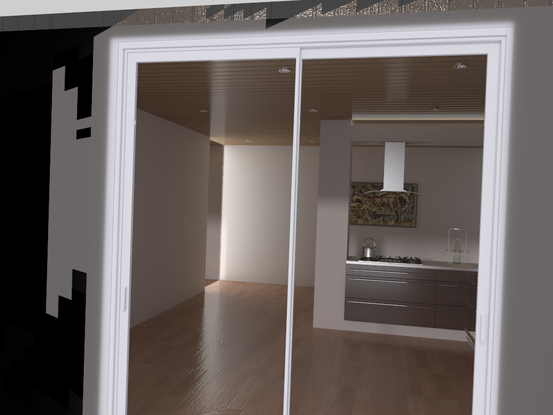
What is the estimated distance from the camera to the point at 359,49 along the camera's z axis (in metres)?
2.75

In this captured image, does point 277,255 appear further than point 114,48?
Yes

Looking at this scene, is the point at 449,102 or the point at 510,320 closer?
the point at 510,320

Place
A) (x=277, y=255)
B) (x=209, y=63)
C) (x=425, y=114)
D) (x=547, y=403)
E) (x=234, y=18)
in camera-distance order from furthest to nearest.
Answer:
(x=277, y=255) > (x=425, y=114) > (x=209, y=63) > (x=234, y=18) > (x=547, y=403)

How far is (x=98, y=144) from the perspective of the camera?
3048 mm

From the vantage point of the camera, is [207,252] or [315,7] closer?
[315,7]

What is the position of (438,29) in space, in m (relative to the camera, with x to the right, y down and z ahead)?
(0.88, -0.97, 2.61)

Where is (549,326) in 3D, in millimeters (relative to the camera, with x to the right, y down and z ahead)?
(1425, 619, 2500)

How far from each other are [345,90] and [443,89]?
88 centimetres

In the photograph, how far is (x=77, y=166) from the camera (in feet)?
10.1

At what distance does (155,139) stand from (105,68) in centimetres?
335

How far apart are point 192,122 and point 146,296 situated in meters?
2.48

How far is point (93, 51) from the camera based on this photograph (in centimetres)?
305

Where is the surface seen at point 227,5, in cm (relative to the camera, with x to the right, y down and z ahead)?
(-30, -121, 286)

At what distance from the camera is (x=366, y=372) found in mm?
4667

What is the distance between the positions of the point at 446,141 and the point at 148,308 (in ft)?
14.3

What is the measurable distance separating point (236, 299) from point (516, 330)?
5.71 meters

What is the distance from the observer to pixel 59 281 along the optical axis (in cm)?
312

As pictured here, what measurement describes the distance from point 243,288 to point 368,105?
4747mm

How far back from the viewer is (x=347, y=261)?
607cm

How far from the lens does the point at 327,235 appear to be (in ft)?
20.3

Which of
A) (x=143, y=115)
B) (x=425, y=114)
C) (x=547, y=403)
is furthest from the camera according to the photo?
(x=143, y=115)

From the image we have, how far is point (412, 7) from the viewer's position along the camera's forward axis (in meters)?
2.63
